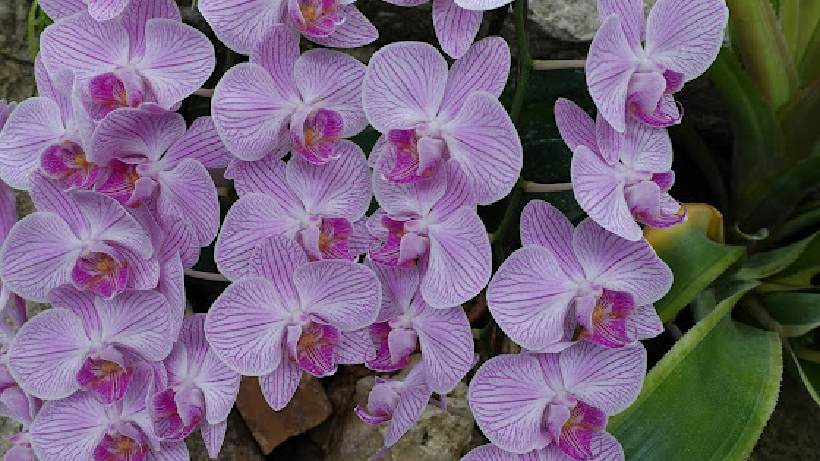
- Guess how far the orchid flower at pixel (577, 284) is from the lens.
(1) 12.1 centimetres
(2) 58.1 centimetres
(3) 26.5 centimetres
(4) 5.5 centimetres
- (2) 58.1 centimetres
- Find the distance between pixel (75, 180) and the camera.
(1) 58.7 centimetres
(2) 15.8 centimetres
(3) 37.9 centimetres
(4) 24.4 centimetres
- (1) 58.7 centimetres
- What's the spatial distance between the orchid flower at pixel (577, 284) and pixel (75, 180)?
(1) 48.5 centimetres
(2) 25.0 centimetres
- (2) 25.0 centimetres
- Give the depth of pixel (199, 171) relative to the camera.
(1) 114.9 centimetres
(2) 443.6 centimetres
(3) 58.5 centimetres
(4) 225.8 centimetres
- (3) 58.5 centimetres
